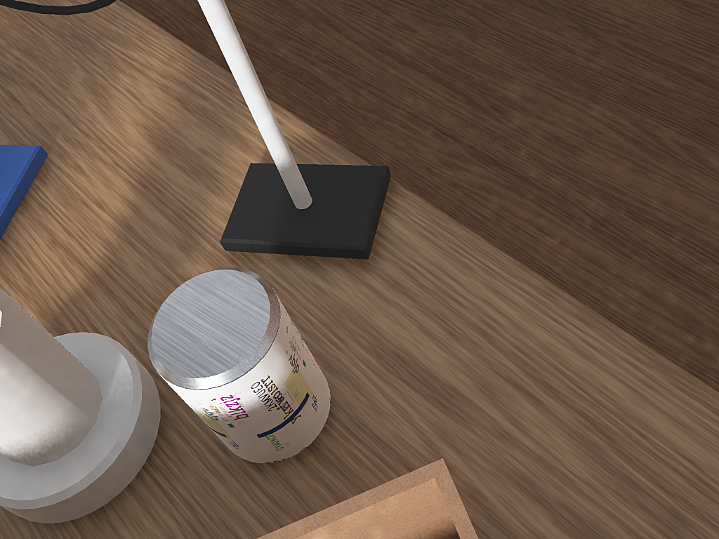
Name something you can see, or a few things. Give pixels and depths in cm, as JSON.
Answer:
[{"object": "can", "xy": [240, 364], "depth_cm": 40.6}]

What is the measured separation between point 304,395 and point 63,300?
24.6cm

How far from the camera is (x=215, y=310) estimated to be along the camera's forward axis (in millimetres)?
428

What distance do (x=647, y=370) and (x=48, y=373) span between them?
34.1 cm

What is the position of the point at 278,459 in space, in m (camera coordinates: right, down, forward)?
(-0.048, 0.113, 0.484)

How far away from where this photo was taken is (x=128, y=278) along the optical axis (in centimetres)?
60.5

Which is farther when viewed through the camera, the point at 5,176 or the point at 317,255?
the point at 5,176

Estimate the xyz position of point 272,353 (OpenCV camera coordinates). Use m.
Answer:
(-0.044, 0.043, 0.416)

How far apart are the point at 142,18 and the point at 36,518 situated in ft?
1.635

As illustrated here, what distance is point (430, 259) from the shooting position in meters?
0.550

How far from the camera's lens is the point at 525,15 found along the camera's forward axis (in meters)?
1.767

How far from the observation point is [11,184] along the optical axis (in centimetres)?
67.4

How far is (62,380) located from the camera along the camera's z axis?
1.531ft

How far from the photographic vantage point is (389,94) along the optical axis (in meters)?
1.726

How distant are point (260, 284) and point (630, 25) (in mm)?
1478

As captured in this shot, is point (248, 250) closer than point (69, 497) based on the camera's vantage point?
No

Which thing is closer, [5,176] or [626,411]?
[626,411]

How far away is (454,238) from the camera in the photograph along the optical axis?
555mm
